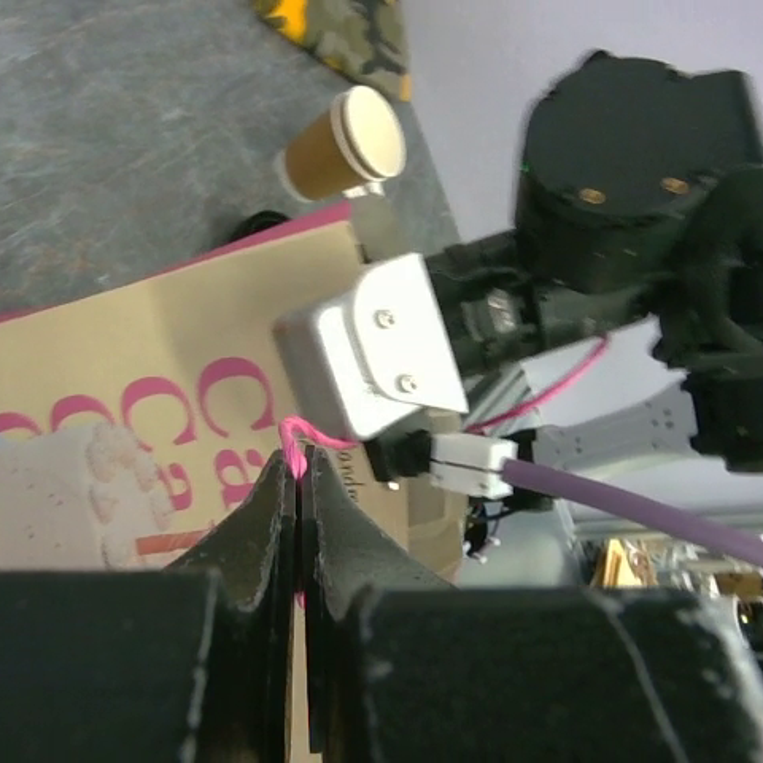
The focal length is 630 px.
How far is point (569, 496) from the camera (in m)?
0.165
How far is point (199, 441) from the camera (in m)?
0.239
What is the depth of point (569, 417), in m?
0.976
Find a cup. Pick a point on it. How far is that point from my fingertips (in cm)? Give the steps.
Where the fingertips would meet: pixel (299, 461), depth ≈ 14.9 cm
Cup: pixel (352, 147), depth ≈ 56.4 cm
Forward = object depth − fingertip depth = 56.4 − 14.9 = 41.5 cm
Right of the fingertips ≈ 4.3 cm
Down from the fingertips ≈ -23.4 cm
Straight-line distance = √(forward² + right² + down²) = √(41.5² + 4.3² + (-23.4)²) = 47.8 cm
